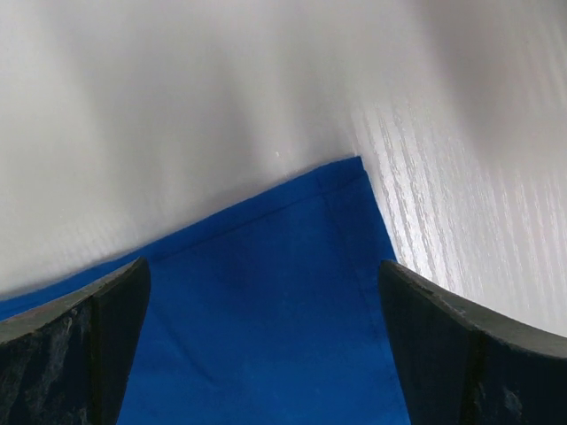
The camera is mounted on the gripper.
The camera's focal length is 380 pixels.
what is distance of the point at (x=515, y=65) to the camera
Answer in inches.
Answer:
6.0 in, roughly.
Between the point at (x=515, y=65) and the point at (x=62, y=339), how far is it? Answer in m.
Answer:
It comes to 0.178 m.
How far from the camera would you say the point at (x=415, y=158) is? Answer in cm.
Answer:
That's 15.8 cm.
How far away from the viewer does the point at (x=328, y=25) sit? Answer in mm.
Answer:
Depth: 149 mm.
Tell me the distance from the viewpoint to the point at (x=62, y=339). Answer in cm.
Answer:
That's 8.3 cm.
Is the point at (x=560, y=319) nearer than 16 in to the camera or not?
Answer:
yes
